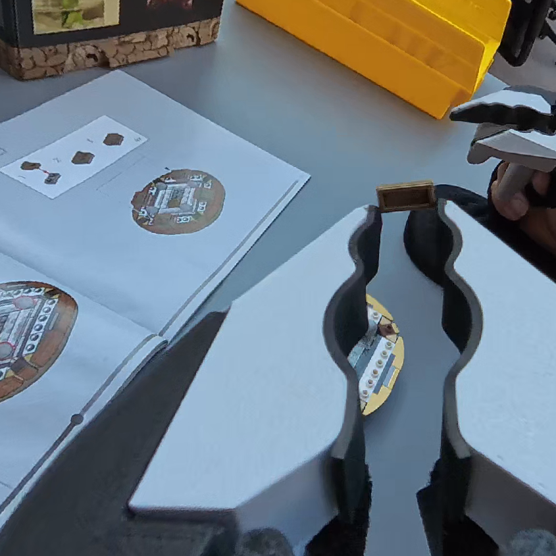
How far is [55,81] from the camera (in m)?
0.44

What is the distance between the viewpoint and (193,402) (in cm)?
8.5

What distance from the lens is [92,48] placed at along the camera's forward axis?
44.7 centimetres

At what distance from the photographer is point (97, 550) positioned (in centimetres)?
6.9

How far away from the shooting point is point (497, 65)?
2.65 meters

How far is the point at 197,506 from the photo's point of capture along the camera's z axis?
0.07m

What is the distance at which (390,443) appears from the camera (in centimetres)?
30.5
